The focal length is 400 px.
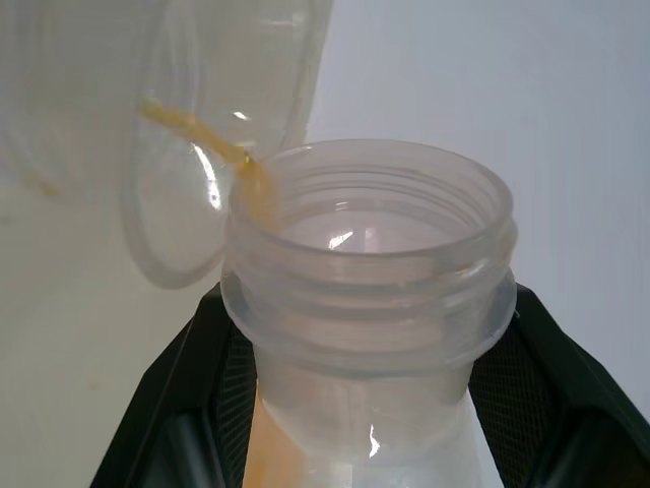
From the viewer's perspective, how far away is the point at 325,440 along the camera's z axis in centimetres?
8.7

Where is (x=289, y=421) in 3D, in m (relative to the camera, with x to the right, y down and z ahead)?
(-0.006, 0.038, 0.086)

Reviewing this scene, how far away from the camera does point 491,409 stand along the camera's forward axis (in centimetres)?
7.6

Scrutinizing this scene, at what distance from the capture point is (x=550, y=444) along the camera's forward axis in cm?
6.3

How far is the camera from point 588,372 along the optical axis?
0.063 metres

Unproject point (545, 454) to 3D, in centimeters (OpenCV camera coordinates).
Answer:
(3.6, 3.4, 6.3)

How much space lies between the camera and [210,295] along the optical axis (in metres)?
0.073

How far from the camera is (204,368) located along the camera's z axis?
0.062 m

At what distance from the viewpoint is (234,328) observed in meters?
0.068

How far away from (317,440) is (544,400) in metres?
0.048

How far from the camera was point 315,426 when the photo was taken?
3.31 inches

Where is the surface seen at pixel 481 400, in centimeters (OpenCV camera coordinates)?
(3.2, 3.0, 7.8)

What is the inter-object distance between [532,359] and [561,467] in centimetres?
1.7

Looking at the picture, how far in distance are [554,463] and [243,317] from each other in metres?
0.055

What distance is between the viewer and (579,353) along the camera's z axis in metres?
0.065
